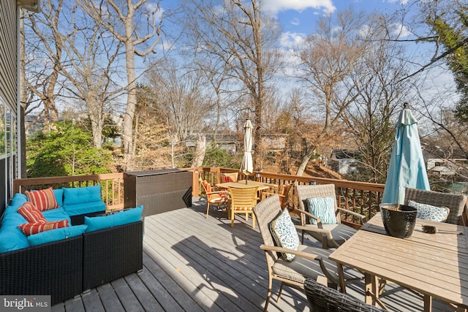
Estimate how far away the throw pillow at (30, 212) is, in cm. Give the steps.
Opposite edges: (25, 202), (45, 222)
Actual span ≈ 35.7 cm
Span in pixels = √((45 − 25)² + (222 − 202)²) = 28 px
Focal length ≈ 240 px
Distance from the camera = focal length × actual span / span in pixels = 240 × 35.7 / 28 = 306.0 cm
